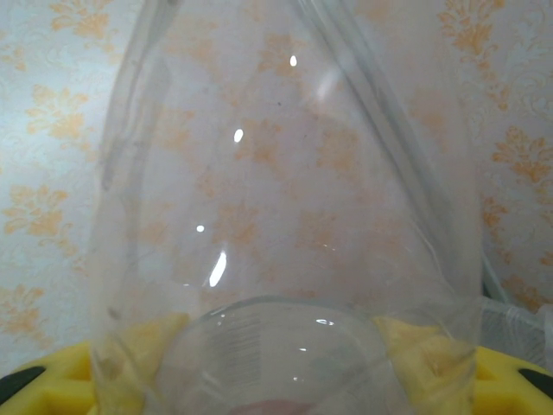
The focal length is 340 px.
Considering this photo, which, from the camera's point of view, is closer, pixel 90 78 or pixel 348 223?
pixel 90 78

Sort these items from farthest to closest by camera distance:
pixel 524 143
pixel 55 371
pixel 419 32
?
pixel 419 32 → pixel 524 143 → pixel 55 371

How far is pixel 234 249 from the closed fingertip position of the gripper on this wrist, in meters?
0.274

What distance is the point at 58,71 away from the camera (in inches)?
11.99

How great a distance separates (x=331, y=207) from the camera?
0.384m

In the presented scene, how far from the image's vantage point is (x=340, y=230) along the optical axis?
39.3 centimetres

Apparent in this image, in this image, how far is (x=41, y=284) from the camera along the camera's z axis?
1.043 ft

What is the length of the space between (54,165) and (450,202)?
16.33 inches

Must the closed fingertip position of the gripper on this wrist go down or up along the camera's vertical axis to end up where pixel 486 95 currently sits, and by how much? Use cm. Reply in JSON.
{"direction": "up", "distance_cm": 12.4}

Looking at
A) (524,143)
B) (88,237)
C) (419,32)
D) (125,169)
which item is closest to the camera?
(524,143)

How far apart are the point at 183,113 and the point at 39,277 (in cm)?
21.9

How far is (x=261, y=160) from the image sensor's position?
387mm

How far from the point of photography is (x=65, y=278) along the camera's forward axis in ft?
1.059

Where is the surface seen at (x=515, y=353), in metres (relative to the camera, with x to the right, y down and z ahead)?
(0.170, 0.107, 0.241)

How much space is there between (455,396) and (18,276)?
1.228 ft

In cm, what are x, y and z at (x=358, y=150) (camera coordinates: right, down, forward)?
(9.1, -6.4, 39.4)

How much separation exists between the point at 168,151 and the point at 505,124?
0.329 m

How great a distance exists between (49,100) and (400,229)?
1.261 feet

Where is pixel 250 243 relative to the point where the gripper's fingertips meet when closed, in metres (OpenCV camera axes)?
(-0.033, 0.007, 0.272)

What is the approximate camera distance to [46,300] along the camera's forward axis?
320 mm

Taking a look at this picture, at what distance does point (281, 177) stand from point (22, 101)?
25.3cm

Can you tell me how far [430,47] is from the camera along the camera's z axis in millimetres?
296

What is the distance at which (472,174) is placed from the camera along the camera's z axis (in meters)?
0.376

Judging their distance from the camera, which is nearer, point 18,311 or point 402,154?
point 18,311

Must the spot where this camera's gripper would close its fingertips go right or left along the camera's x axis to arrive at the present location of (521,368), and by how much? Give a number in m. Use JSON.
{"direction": "right", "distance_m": 0.046}

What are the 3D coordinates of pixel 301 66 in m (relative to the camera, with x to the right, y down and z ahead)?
(0.026, -0.169, 0.412)

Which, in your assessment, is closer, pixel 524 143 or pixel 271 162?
pixel 524 143
